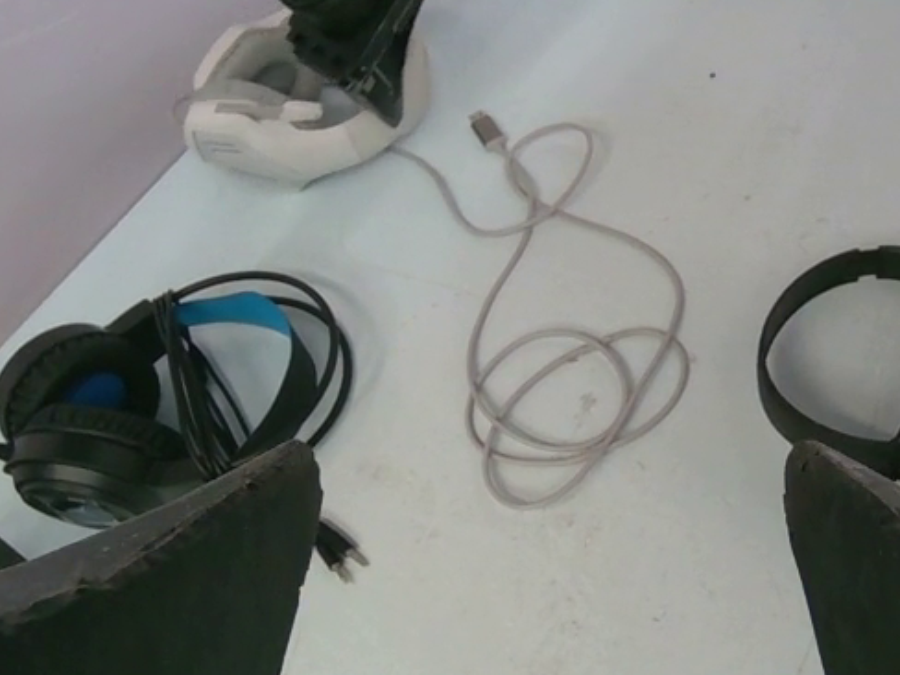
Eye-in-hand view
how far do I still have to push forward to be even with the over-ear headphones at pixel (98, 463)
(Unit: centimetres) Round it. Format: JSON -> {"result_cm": 17}
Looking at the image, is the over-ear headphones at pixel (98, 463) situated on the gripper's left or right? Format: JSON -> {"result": "left"}
